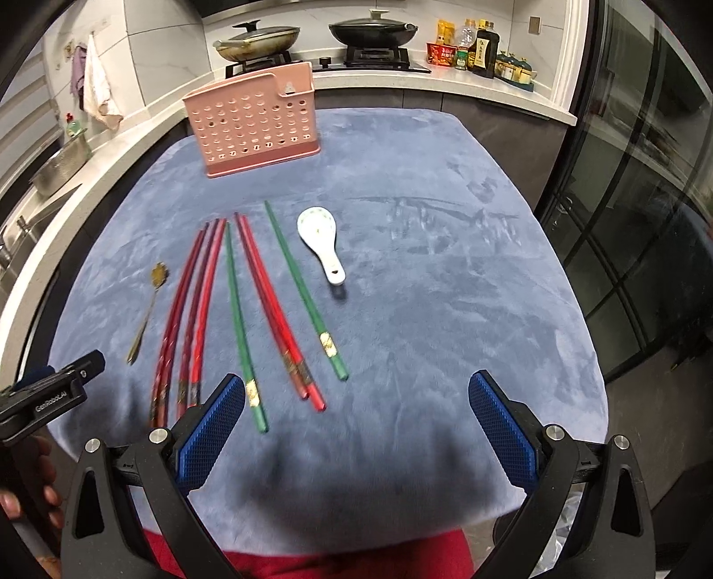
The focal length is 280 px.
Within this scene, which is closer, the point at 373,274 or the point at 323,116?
the point at 373,274

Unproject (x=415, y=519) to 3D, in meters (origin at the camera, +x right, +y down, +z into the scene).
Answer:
(0.038, 0.147, 0.138)

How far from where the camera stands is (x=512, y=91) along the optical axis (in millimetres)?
617

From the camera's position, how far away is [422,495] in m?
0.148

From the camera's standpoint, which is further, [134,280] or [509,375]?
[134,280]

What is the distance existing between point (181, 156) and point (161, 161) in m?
0.058

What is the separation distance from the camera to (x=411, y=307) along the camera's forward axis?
0.752 ft

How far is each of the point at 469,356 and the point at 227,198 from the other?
34.4 centimetres

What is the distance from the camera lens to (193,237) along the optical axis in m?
0.288

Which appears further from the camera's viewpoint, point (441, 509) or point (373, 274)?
point (373, 274)

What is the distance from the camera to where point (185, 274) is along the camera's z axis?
0.252 m

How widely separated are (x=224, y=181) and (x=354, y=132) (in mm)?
236

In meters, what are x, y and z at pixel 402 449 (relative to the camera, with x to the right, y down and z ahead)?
(0.030, 0.103, 0.168)

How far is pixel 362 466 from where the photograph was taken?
0.162 meters

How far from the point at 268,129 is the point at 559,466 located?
1.426 ft

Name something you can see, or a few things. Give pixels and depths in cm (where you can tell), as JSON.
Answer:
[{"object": "white ceramic spoon", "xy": [321, 249], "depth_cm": 25.1}, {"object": "pink perforated utensil holder", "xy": [256, 120], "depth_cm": 30.5}, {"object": "gold flower-shaped spoon", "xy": [159, 275], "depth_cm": 24.8}, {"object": "dark glass door", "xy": [645, 222]}]

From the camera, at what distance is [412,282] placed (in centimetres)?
24.4

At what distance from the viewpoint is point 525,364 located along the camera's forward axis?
0.645ft
